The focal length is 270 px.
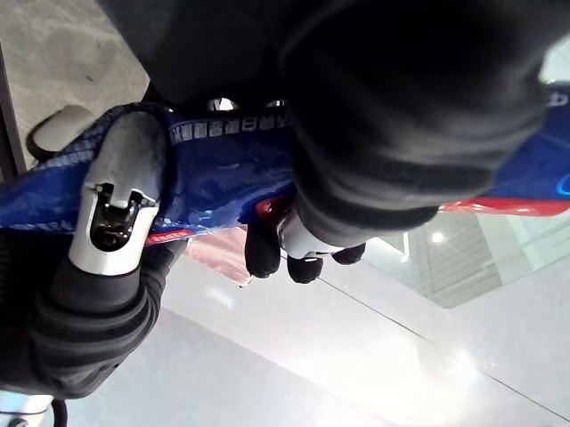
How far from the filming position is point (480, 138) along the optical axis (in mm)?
43

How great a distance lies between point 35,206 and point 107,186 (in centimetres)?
5.1

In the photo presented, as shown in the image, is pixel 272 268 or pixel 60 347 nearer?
pixel 60 347

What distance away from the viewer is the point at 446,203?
59 mm

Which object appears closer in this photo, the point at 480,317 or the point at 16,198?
the point at 16,198

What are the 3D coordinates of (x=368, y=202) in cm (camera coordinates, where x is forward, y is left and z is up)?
(5.7, -1.6, 0.4)

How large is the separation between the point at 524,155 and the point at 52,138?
0.157 m

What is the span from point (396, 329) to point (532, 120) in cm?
118.7

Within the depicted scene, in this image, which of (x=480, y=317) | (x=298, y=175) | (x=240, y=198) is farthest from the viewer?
(x=480, y=317)

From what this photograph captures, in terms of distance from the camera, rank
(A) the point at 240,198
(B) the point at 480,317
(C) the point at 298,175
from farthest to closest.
(B) the point at 480,317
(A) the point at 240,198
(C) the point at 298,175

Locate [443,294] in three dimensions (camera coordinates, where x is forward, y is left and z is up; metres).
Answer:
(0.988, -0.549, -0.264)

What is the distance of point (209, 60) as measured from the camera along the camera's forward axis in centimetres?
6.1

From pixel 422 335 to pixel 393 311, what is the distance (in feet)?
0.534

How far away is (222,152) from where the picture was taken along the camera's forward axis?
0.080m

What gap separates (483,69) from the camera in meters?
0.033

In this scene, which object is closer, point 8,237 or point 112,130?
point 112,130

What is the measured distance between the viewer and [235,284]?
3.745 feet

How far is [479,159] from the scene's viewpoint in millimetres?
50

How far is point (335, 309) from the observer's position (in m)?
1.082

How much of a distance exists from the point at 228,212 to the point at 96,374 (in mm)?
62

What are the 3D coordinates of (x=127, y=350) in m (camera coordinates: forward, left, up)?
(0.081, 0.050, -0.039)

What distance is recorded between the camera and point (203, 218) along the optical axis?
90 mm

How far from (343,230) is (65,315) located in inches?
3.00
